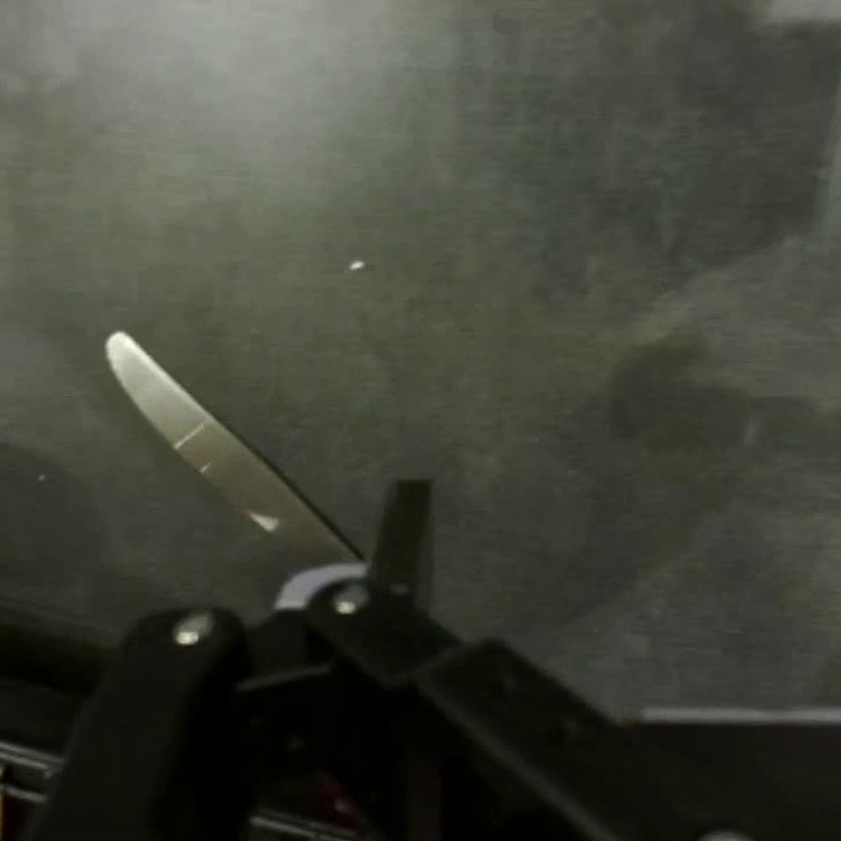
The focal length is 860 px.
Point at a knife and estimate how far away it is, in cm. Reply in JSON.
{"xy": [208, 445], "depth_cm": 24.8}
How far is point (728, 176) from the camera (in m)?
0.192
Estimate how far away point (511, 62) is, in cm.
19.0
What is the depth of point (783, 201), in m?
0.192
